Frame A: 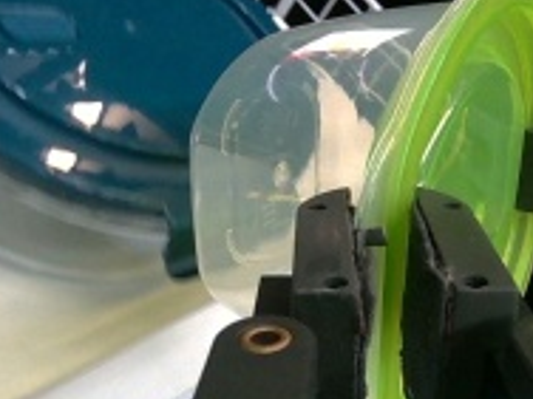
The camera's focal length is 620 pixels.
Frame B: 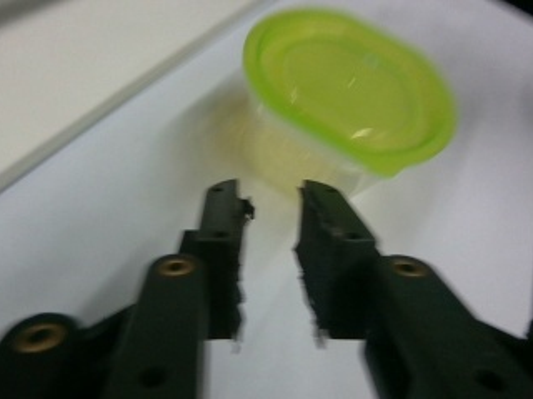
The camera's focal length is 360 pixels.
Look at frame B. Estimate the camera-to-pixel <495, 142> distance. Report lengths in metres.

~0.286 meters

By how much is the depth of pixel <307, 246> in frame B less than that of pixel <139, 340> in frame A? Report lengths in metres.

0.122 meters

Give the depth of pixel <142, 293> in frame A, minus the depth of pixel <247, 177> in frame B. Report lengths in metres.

0.032 meters

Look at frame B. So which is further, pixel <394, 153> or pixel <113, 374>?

pixel <394, 153>

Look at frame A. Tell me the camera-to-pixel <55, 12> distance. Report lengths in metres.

~0.208 meters

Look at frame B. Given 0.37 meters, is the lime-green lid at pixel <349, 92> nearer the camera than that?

yes

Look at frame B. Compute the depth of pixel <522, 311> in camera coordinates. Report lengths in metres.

~0.204 meters

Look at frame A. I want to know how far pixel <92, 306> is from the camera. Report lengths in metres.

~0.220 meters

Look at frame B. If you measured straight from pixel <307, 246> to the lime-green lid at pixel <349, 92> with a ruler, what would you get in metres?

~0.099 meters

